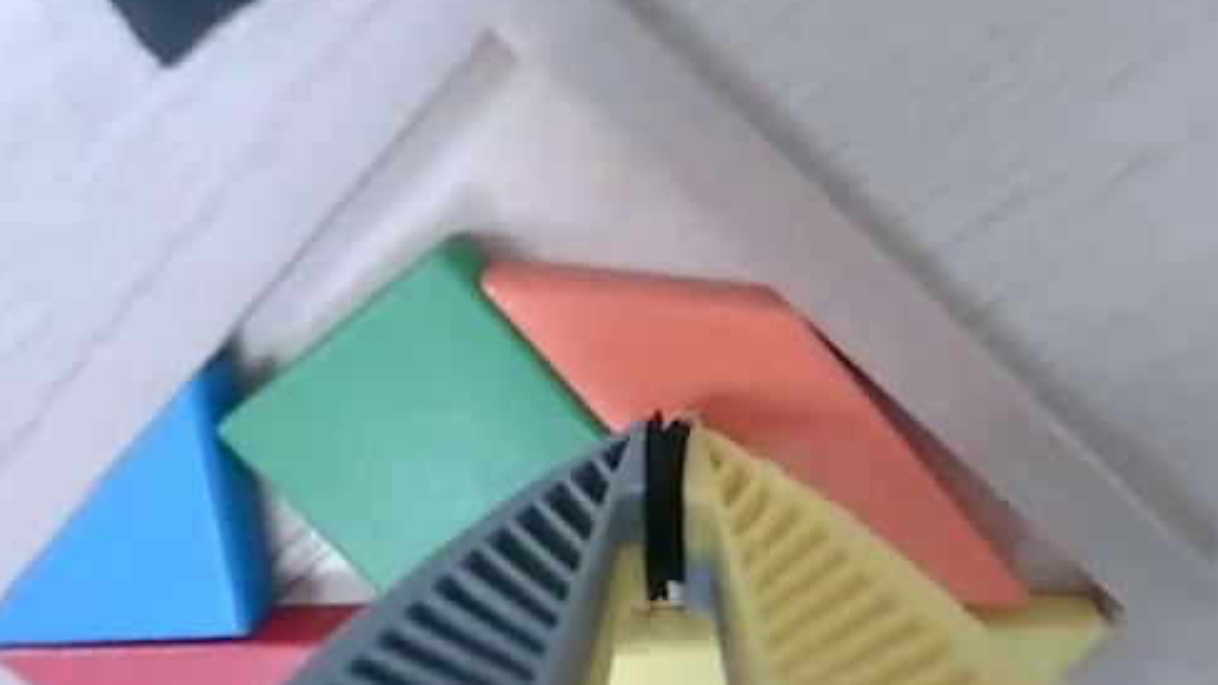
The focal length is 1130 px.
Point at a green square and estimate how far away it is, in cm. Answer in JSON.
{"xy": [419, 412], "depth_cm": 13.3}
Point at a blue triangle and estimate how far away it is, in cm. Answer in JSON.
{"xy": [160, 561], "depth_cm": 13.9}
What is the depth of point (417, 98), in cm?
12.6
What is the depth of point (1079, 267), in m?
0.133
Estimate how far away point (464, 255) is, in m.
0.130
